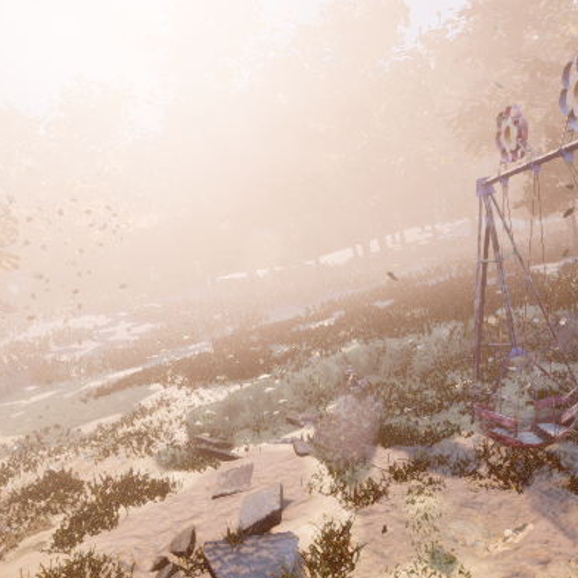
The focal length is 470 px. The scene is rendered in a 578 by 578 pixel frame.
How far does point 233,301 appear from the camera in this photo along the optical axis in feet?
175

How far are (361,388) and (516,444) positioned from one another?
316 inches

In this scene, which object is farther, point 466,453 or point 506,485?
point 466,453

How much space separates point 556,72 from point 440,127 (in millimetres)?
22094

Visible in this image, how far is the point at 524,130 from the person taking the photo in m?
9.75

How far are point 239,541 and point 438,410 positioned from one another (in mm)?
7494

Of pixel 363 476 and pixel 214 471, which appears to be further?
pixel 214 471

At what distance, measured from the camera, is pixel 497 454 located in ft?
34.6

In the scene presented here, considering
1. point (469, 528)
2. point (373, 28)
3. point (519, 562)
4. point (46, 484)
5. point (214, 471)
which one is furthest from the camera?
point (373, 28)

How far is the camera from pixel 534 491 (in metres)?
8.98

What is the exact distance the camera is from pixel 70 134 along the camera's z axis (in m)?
58.6

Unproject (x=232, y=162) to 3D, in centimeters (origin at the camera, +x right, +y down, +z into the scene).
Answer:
(-698, -1533, 6022)

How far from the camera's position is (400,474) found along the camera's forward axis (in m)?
10.4

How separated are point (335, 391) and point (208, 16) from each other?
57536 millimetres

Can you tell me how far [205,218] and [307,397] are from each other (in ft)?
174

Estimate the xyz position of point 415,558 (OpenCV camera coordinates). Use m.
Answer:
(2.19, 4.69, 7.78)

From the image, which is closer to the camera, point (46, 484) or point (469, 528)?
point (469, 528)

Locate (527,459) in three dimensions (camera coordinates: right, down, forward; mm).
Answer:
(5183, 3725, 9863)

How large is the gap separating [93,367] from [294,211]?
34.3 m

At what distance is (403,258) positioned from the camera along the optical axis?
79.2 meters

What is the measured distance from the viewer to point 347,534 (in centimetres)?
878

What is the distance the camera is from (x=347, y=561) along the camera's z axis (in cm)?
784

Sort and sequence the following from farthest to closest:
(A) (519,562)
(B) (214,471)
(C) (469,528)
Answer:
1. (B) (214,471)
2. (C) (469,528)
3. (A) (519,562)
